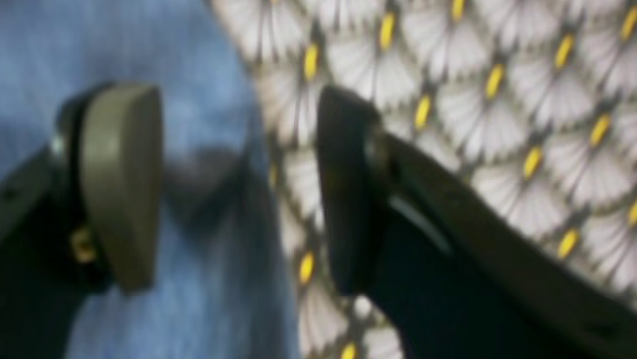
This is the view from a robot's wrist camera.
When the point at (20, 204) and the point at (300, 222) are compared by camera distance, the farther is the point at (300, 222).
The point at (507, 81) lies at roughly 17.0 cm from the camera.
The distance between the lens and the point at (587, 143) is 17.6 cm.
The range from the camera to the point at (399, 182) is 8.7 cm.
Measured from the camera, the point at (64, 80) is 13.0 cm away.
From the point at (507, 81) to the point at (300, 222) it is 8.2 cm.
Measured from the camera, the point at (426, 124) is 16.1 cm away.
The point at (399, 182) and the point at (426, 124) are 7.9 cm apart.
